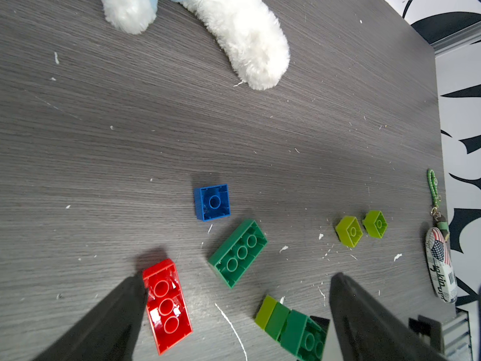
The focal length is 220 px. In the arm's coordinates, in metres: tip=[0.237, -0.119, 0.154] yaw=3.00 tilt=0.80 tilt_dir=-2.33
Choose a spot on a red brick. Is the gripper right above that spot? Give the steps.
Red brick: pixel (167, 306)
Going straight down, the gripper lands at: (160, 242)
Gap right in the picture ≈ 0.004 m
Gap up in the picture ≈ -0.050 m
Picture right, in the arm's axes = (cos(yaw), sin(yaw)) = (cos(3.00), sin(3.00)) = (-0.990, 0.141)
Picture up, in the arm's axes = (-sin(yaw), cos(yaw)) = (-0.141, -0.990)
Move = gap right × picture right + gap up × picture up = 0.004 × (-0.990, 0.141) + (-0.050) × (-0.141, -0.990) = (0.003, 0.050) m
Goal = tip + move = (0.237, -0.119) + (0.003, 0.050) = (0.240, -0.069) m
Length of the move = √(0.003² + 0.050²) = 0.050 m
Lined up (within 0.02 m)? 0.050 ≥ 0.02, so no
